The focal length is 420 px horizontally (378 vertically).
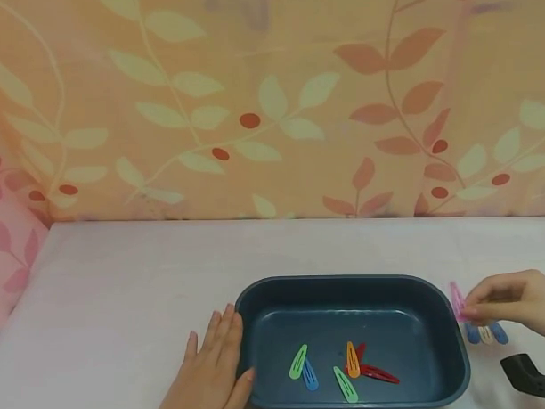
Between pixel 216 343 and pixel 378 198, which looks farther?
pixel 378 198

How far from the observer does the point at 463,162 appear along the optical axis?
0.560 meters

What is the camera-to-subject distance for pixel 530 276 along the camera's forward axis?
0.396 m

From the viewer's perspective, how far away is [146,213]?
656mm

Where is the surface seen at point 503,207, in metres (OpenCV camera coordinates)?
(0.356, 0.004, 0.631)

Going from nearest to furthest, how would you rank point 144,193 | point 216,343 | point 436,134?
point 216,343 < point 436,134 < point 144,193

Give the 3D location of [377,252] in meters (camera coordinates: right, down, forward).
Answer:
(0.151, 0.077, 0.592)

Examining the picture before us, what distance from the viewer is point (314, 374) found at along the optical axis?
46.6 centimetres

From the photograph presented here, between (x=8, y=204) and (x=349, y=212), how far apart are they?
18.57 inches

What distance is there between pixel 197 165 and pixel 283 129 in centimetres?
14.1

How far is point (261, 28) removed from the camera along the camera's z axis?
422mm

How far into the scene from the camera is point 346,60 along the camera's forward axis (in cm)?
45.8

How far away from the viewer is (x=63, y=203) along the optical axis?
632 millimetres

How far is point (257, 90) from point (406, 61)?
0.166 m

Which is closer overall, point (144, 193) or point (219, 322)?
point (219, 322)

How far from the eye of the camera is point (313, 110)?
50.0 cm

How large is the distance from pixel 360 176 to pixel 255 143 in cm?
16.1

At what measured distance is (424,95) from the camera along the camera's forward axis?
1.613 feet

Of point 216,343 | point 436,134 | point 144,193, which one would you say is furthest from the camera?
point 144,193

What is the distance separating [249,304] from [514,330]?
1.103ft

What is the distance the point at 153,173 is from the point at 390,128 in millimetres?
324

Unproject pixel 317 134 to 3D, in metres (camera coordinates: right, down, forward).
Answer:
(0.057, -0.097, 0.526)

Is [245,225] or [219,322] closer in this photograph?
[219,322]
